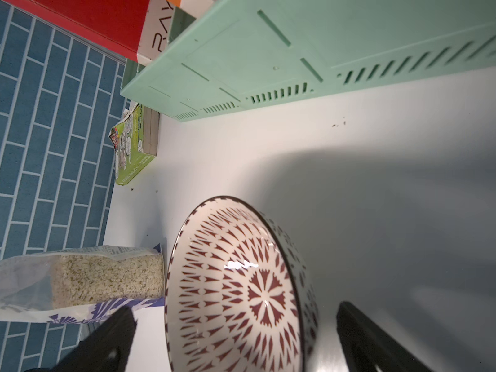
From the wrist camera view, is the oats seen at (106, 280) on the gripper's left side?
yes
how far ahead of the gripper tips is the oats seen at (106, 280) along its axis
Still 11.3 centimetres.
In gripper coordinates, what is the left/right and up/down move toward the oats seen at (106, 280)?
Move the gripper 14.6 centimetres left and 10.8 centimetres down.
